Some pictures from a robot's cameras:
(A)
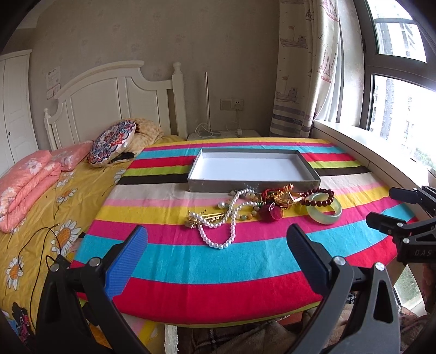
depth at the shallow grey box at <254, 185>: 0.33 metres
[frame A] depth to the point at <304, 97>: 0.80 metres
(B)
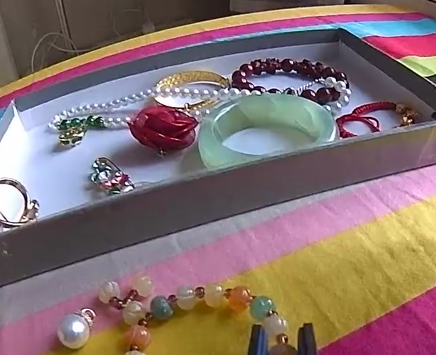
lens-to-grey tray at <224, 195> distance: 0.17 metres
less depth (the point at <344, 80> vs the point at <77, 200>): The point at <77, 200>
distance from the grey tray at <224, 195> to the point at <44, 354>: 0.11 metres
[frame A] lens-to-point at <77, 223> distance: 0.45 metres
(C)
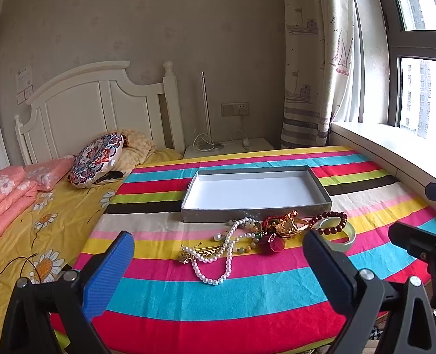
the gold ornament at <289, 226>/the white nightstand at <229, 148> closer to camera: The gold ornament
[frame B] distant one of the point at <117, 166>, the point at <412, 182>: The point at <117, 166>
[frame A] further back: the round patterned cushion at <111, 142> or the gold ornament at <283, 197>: The round patterned cushion
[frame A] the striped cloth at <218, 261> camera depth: 0.22 metres
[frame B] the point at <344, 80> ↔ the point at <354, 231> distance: 0.15 metres
